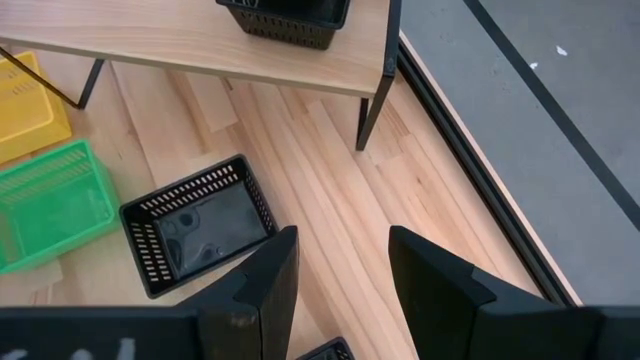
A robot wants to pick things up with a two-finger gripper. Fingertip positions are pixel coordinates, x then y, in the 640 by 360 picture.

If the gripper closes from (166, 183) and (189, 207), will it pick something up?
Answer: Yes

